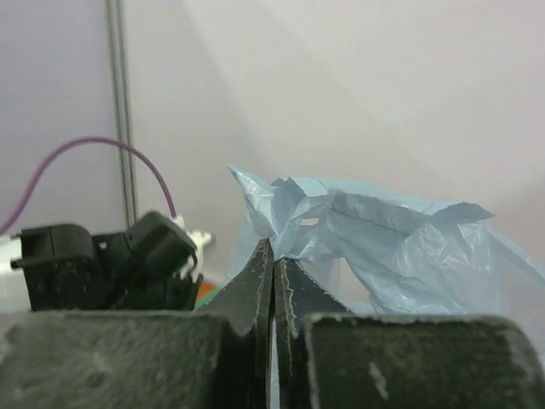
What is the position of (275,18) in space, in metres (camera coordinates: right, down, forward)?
(0.005, -0.349, 0.701)

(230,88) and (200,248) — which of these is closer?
(200,248)

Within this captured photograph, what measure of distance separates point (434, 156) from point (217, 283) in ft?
2.141

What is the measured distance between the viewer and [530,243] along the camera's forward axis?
2.072 feet

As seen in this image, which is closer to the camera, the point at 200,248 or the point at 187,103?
the point at 200,248

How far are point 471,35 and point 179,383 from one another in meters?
0.679

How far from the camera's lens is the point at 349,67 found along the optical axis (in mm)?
669

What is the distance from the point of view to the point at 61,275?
348 millimetres

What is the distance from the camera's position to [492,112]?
590 mm

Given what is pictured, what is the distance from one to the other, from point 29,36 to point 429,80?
750mm

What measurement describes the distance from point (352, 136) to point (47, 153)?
2.162 ft

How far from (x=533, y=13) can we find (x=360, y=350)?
67.4 cm

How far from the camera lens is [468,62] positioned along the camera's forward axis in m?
0.582

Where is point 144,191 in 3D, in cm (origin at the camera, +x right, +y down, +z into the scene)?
(-35.7, -3.7, 105.0)

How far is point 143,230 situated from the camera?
402mm

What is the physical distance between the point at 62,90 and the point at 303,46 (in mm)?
531

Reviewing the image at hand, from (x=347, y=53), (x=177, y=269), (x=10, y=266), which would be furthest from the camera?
(x=347, y=53)

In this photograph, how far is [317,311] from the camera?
0.255 feet

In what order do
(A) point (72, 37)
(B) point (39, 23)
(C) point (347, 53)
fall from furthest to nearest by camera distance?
(A) point (72, 37), (B) point (39, 23), (C) point (347, 53)

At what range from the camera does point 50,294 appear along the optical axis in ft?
1.146

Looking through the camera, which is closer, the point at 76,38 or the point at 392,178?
the point at 392,178

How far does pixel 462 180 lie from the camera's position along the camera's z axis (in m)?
0.648

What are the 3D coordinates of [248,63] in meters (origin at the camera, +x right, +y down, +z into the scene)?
(-0.049, -0.286, 0.761)
